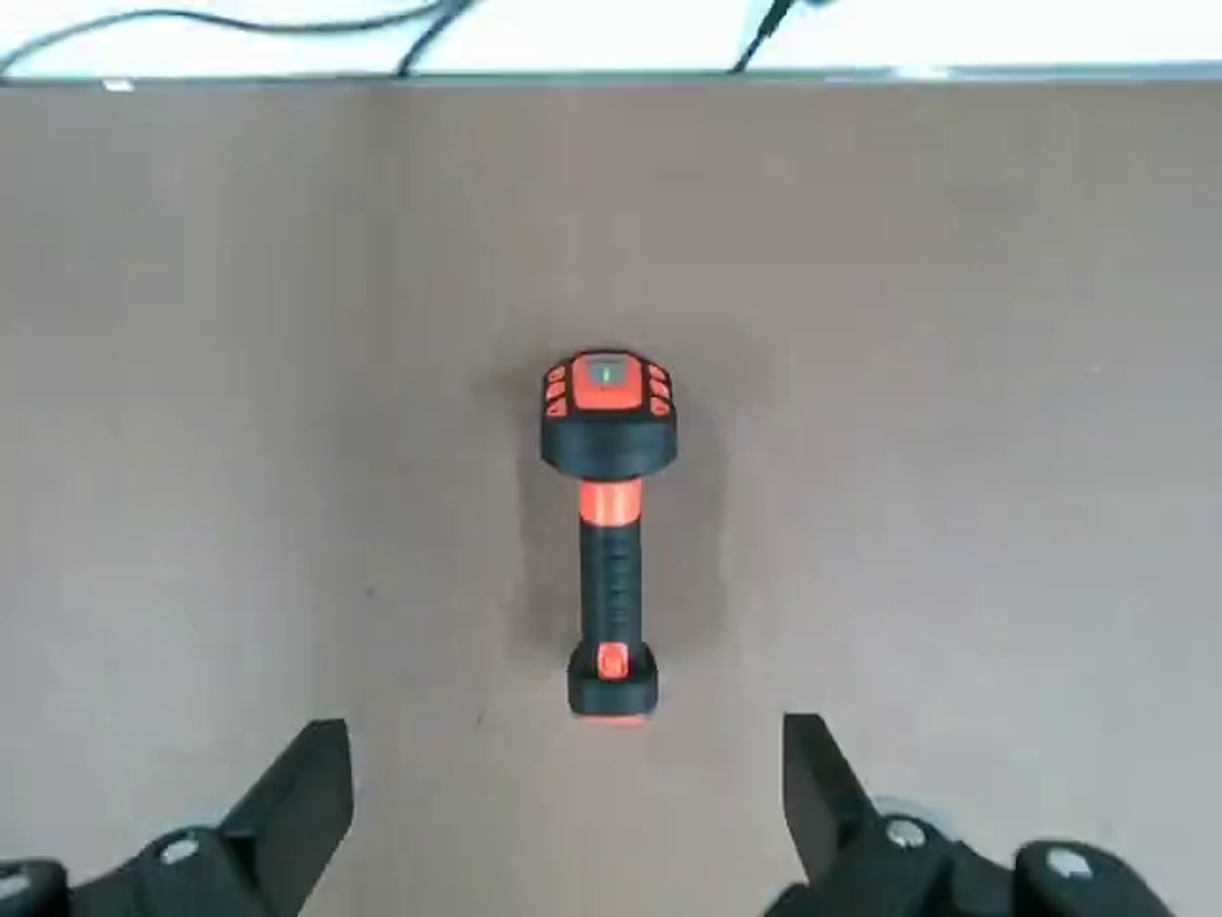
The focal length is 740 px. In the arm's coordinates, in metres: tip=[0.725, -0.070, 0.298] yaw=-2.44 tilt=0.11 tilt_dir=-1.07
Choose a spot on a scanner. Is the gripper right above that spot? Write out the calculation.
Scanner: at (608, 526)
Spot straight below the gripper: (589, 564)
Gap right in the picture ≈ 0.010 m
Gap up in the picture ≈ 0.021 m
Picture right, in the arm's axes = (cos(yaw), sin(yaw)) = (cos(-2.44), sin(-2.44)) = (-0.764, -0.645)
Picture up, in the arm's axes = (-sin(yaw), cos(yaw)) = (0.645, -0.764)
Move = gap right × picture right + gap up × picture up = 0.010 × (-0.764, -0.645) + 0.021 × (0.645, -0.764) = (0.006, -0.022) m
Goal = tip + move = (0.725, -0.070) + (0.006, -0.022) = (0.731, -0.092) m
Length of the move = √(0.006² + (-0.022)²) = 0.023 m
Lined up (within 0.02 m)? 0.023 ≥ 0.02, so no
